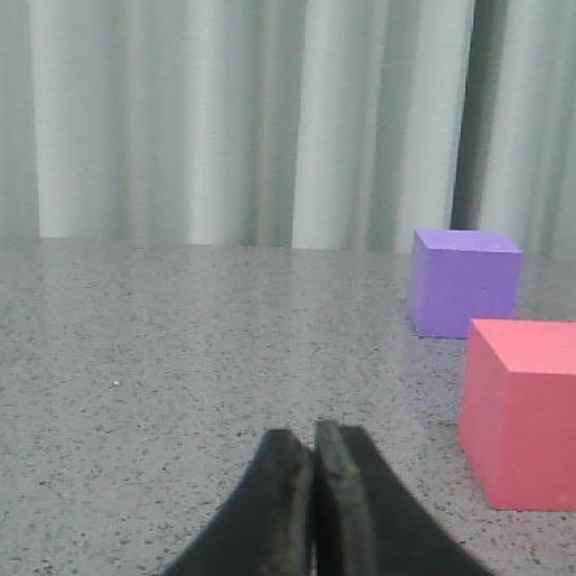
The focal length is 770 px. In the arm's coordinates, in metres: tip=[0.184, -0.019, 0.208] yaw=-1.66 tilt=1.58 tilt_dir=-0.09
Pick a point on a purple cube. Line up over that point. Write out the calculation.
Purple cube: at (463, 270)
Where the gripper would land: below the picture
Offset right in the picture ≈ 0.108 m
Offset up in the picture ≈ 0.357 m
Picture right, in the arm's axes = (cos(yaw), sin(yaw)) = (cos(-1.66), sin(-1.66)) = (-0.089, -0.996)
Picture up, in the arm's axes = (-sin(yaw), cos(yaw)) = (0.996, -0.089)
Move = offset right × picture right + offset up × picture up = 0.108 × (-0.089, -0.996) + 0.357 × (0.996, -0.089) = (0.346, -0.139) m
Goal = tip + move = (0.184, -0.019) + (0.346, -0.139) = (0.530, -0.158) m
Length of the move = √(0.346² + (-0.139)²) = 0.373 m
Lined up before the move (within 0.02 m)? 0.373 ≥ 0.02, so no
